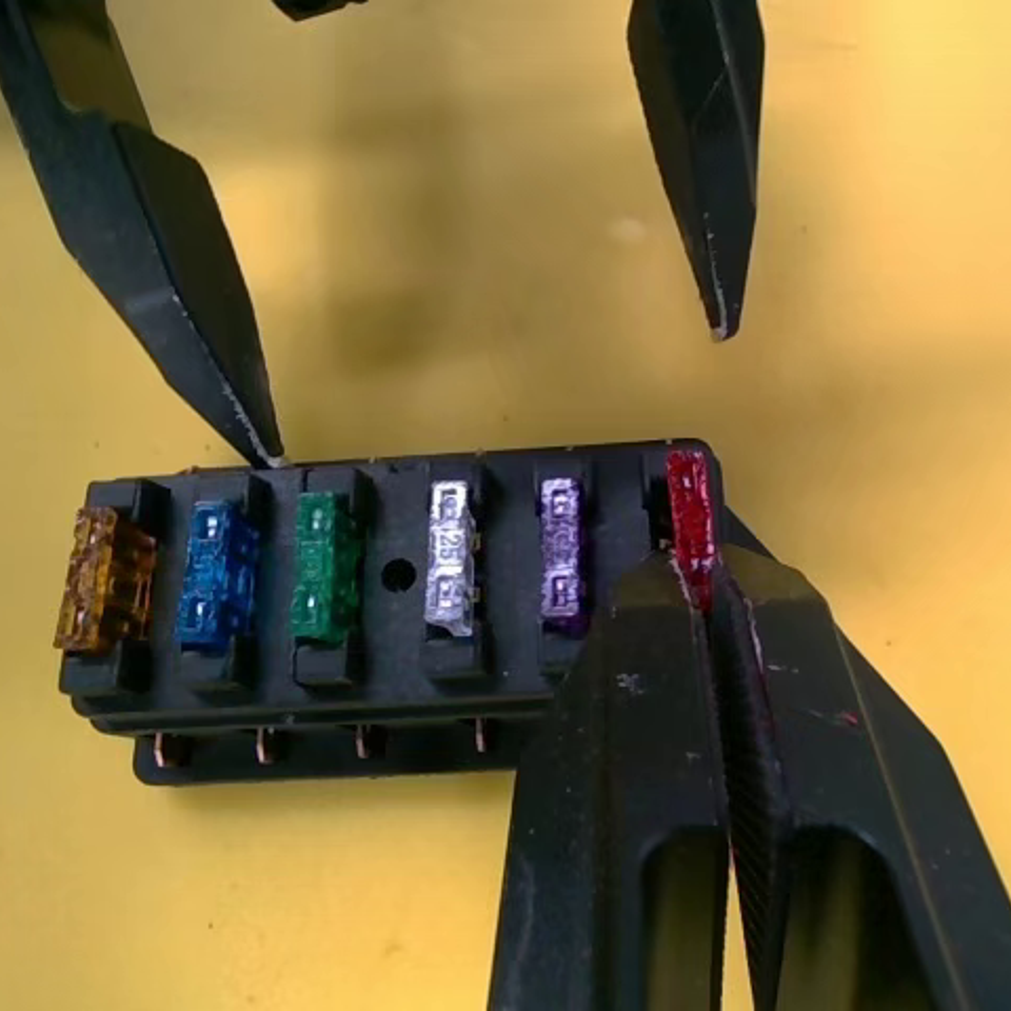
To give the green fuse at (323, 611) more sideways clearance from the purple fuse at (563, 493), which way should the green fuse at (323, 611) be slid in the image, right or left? left
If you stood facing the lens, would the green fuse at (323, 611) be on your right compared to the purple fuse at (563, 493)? yes
